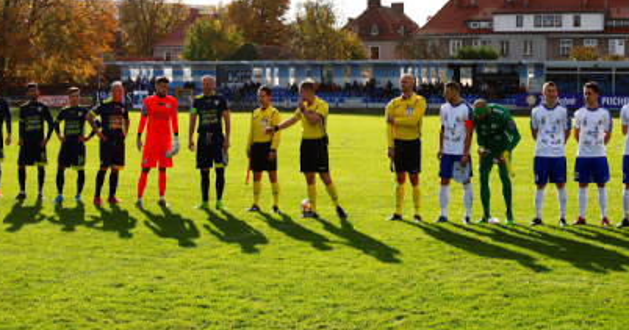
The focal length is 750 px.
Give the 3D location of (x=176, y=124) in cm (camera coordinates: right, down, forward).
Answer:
(-225, -68, 1295)

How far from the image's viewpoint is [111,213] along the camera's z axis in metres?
12.2

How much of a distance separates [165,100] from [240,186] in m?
3.01

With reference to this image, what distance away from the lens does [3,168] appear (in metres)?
19.0

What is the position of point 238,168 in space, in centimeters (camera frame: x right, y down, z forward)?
(-174, 7, 1828)

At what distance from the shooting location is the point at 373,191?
46.3ft

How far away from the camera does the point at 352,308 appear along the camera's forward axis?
6613mm

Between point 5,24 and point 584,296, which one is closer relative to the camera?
point 584,296

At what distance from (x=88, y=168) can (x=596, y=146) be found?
1310 cm

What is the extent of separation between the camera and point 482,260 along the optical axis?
8235mm

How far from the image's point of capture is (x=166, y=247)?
31.2ft

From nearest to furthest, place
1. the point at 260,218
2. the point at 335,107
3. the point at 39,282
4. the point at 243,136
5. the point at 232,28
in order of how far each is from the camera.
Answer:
1. the point at 39,282
2. the point at 260,218
3. the point at 243,136
4. the point at 335,107
5. the point at 232,28

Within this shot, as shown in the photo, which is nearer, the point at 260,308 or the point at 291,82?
the point at 260,308

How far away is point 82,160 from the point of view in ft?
44.3

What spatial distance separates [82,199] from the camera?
13778 millimetres

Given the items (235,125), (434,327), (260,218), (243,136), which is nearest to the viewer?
(434,327)

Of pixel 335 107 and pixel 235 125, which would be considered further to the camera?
pixel 335 107

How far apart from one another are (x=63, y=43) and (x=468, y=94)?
27.5 meters

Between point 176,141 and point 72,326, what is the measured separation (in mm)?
6086

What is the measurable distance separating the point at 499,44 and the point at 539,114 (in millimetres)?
65439

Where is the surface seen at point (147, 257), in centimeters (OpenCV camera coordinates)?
(-186, 105, 898)

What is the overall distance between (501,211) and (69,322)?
713 centimetres

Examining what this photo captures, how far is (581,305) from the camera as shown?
639cm
